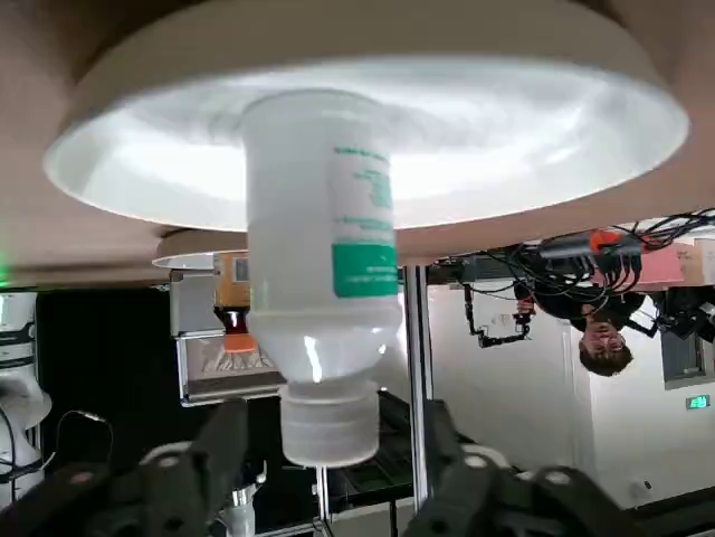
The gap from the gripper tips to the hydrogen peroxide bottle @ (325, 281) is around 6.7 centimetres.
